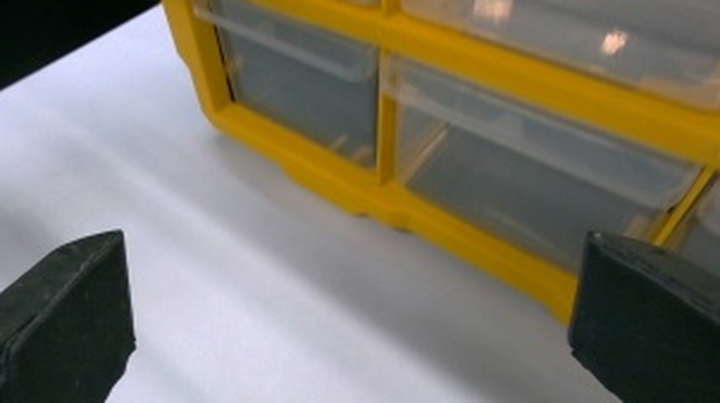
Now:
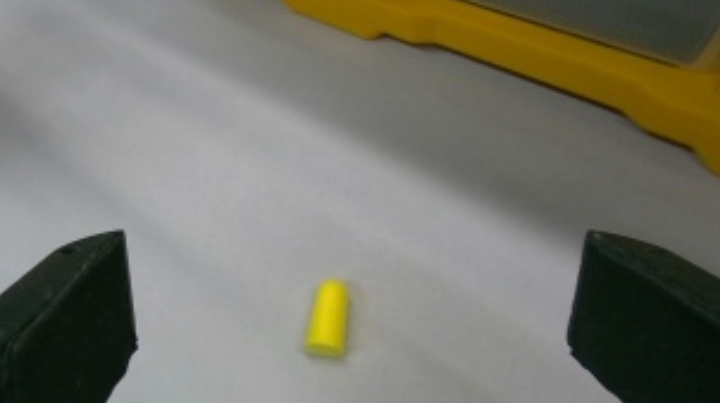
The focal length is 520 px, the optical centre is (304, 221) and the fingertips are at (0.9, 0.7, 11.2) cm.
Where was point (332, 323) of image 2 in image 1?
out of view
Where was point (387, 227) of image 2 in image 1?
[363, 385]
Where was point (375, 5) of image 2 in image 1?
[360, 196]
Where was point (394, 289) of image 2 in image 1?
out of view
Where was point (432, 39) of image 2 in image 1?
[406, 227]
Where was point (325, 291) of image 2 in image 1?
out of view
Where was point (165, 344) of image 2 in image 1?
out of view
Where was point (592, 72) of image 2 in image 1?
[527, 278]
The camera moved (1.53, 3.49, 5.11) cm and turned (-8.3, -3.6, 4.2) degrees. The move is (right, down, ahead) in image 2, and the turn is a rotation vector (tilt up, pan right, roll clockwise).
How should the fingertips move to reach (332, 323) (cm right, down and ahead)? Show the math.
Match in image 1: out of view, so can't triangulate
Depth ≈ 16.3 cm
Right of the camera = (x - centre x) · depth / focal length = (332 - 304) · 16.3 / 520 = 0.9 cm
Down from the camera = (y - centre y) · depth / focal length = (323 - 221) · 16.3 / 520 = 3.2 cm
Offset = (right, down, depth) - fingertips = (0.9, 3.2, 16.3) - (0.9, 0.7, 11.2) = (0.0, 2.5, 5.1) cm
Is that point where the fingertips would close? no
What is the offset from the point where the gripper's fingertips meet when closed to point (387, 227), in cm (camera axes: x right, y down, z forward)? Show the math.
Match in image 1: (363, 385)
Lens distortion: small
Corrected for the turn = (363, 385) rotated by (8.3, 3.6, -4.2) degrees = (403, 301)
Disparity in y = 301 - 227 = 74 px
Pixels from centre = 301 - 221 = 80 px
Depth = (focal length · move down - pixels from centre · move ahead) / disparity = (520 · 3.49 - 80 · 5.11) / 74 = (1814.8 - 408.8) / 74 = 1406 / 74 = 19.0 cm
Right of the camera = (x - centre x) · depth / focal length = (387 - 304) · 19.0 / 520 = 3.0 cm
Down from the camera = (y - centre y) · depth / focal length = (227 - 221) · 19.0 / 520 = 0.2 cm
Offset = (right, down, depth) - fingertips = (3.0, 0.2, 19.0) - (0.9, 0.7, 11.2) = (2.1, -0.5, 7.8) cm
Is that point where the fingertips would close? no
